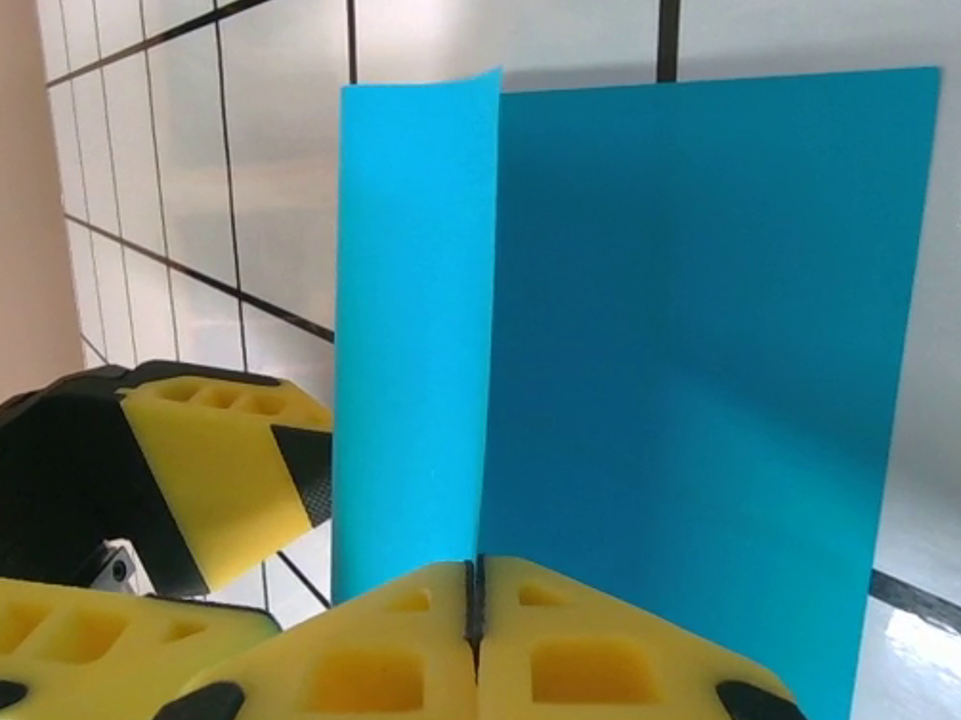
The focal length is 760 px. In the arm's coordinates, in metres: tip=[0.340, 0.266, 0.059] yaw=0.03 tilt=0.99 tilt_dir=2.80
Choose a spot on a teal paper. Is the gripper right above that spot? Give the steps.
Teal paper: at (709, 241)
Spot straight below the gripper: (713, 511)
Offset right in the picture ≈ -0.002 m
Offset up in the picture ≈ 0.043 m
Picture right, in the arm's axes = (cos(yaw), sin(yaw)) = (cos(0.03), sin(0.03)) = (1.000, 0.030)
Picture up, in the arm's axes = (-sin(yaw), cos(yaw)) = (-0.030, 1.000)
Move = offset right * picture right + offset up * picture up = -0.002 * (1.000, 0.030) + 0.043 * (-0.030, 1.000) = (-0.003, 0.043) m
New position = tip + move = (0.340, 0.266) + (-0.003, 0.043) = (0.337, 0.309) m
Length of the move = sqrt((-0.003)^2 + 0.043^2) = 0.043 m
Lined up (within 0.02 m)? 0.043 >= 0.02, so no
